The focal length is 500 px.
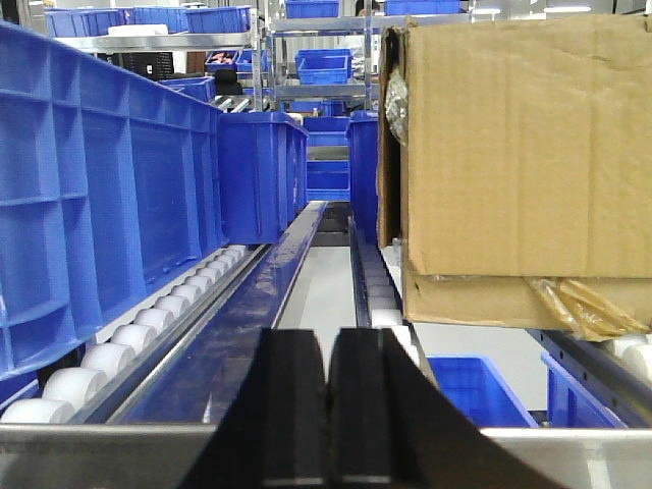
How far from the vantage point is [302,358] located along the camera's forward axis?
97 mm

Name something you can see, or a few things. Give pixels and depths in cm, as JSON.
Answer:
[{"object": "cardboard box", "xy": [520, 164], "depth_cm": 31.3}, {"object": "tall blue bin", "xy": [93, 195], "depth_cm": 30.5}]

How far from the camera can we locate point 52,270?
26.7cm

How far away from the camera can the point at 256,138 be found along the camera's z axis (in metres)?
0.623

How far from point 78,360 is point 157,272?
4.91 inches

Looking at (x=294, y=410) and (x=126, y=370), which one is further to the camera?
(x=126, y=370)

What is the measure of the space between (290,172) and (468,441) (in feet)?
2.252

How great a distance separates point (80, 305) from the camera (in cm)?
28.5

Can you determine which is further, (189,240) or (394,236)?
(189,240)

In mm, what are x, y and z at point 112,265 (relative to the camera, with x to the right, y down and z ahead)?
(-136, 26, 331)

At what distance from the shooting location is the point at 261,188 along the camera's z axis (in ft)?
2.082

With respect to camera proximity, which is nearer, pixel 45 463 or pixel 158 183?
pixel 45 463

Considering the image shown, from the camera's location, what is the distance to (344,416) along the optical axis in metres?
0.082

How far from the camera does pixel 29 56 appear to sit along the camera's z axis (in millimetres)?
242

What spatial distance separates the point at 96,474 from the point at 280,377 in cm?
18.3

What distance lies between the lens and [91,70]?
29.6 cm

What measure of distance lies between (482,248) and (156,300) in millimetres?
275

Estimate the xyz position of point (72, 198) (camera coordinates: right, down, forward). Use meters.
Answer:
(-0.134, -0.015, 0.275)
